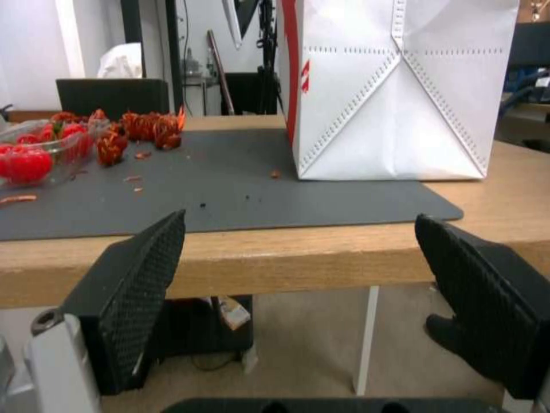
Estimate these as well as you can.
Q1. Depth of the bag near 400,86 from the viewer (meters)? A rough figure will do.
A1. Maybe 0.27 m.

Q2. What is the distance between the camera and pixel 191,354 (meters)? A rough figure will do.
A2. Pixel 191,354 sits about 1.11 m away.

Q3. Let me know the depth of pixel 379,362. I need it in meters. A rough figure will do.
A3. About 1.13 m.

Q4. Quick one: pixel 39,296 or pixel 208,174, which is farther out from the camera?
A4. Looks like pixel 208,174.

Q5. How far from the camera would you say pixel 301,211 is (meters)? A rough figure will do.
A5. It's roughly 0.22 m from the lens.

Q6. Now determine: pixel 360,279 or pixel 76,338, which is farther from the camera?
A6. My answer is pixel 360,279.

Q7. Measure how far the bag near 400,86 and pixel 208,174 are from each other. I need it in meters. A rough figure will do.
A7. I'd say 0.21 m.

